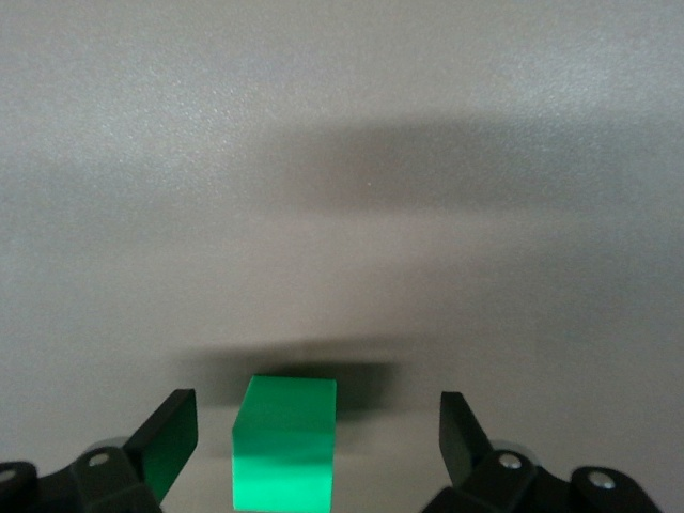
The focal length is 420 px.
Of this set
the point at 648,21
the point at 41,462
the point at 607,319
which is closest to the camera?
the point at 648,21

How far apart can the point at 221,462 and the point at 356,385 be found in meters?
0.070

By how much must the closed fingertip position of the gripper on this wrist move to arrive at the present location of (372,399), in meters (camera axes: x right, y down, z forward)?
(0.022, -0.005, 0.008)

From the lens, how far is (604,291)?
6.24 inches

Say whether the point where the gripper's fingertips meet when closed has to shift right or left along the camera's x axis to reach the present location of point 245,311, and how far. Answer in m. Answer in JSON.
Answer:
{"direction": "left", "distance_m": 0.029}

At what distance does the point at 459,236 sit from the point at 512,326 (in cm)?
4.3

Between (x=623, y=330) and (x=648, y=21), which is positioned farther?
(x=623, y=330)

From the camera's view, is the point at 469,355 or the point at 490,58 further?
the point at 469,355

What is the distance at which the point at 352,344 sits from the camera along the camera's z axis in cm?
16.6

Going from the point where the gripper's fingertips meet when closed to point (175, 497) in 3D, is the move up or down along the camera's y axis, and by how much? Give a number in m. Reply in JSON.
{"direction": "down", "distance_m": 0.044}

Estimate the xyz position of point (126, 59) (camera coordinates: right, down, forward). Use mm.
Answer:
(-76, -70, 142)

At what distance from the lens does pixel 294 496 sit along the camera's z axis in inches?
5.44

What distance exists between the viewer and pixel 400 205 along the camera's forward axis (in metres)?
0.153

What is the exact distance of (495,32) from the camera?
13.8 cm

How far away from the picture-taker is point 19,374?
0.171 meters

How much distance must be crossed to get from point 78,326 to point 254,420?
0.280 feet

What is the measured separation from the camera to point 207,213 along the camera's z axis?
6.08 inches

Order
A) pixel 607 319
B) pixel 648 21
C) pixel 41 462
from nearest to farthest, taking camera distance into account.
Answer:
pixel 648 21
pixel 607 319
pixel 41 462

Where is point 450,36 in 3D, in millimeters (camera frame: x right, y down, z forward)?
(35, -76, 139)

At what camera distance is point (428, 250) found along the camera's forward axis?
0.513ft

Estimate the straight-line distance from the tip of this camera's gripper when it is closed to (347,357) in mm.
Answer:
26

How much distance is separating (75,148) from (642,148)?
20.3 cm

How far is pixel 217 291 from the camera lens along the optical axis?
0.162m

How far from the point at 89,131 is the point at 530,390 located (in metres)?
0.197

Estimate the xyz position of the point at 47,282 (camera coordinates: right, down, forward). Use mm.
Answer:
(-117, 8, 161)

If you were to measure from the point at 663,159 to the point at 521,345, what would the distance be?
0.275 feet

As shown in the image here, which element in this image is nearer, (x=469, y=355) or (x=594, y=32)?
(x=594, y=32)
